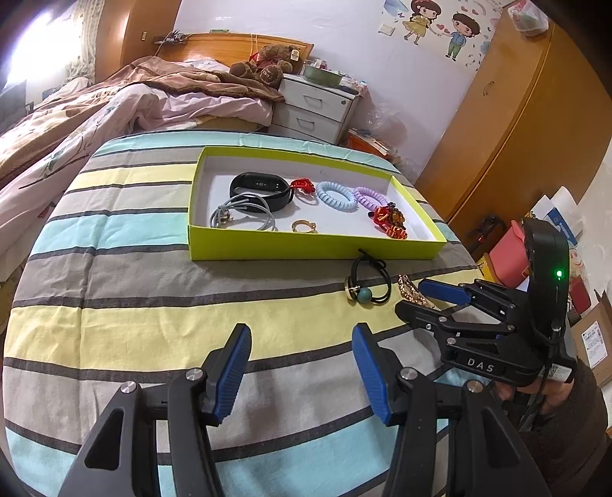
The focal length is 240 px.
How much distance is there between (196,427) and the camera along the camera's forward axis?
0.172 ft

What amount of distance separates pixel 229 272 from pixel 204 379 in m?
0.109

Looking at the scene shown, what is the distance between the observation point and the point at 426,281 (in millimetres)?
224

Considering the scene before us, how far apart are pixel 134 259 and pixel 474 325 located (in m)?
0.270

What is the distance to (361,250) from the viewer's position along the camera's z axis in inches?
8.31

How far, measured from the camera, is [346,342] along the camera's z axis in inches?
6.57

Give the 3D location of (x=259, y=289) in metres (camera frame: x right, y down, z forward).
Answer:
(-0.033, 0.017, 0.173)

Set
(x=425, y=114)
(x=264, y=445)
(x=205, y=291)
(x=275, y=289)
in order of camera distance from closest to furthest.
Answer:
(x=264, y=445), (x=205, y=291), (x=275, y=289), (x=425, y=114)

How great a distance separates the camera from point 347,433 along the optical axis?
0.399 ft

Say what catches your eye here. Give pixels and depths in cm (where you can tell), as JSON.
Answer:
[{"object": "white nightstand", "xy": [318, 107], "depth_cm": 100.7}, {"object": "wooden wardrobe", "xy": [516, 134]}, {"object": "clip", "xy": [412, 291], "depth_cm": 22.3}, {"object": "round table", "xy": [115, 306], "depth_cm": 12.3}]

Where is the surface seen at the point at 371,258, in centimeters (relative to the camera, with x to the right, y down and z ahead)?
(6.6, -0.9, 22.2)

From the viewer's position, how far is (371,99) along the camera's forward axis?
1.233 metres

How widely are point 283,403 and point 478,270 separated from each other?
14.15 inches

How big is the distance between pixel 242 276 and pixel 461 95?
70.24 inches

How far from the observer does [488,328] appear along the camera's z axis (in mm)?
133

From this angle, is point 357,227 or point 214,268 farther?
point 357,227

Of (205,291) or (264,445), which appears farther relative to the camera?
(205,291)

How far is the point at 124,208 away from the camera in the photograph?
0.179m
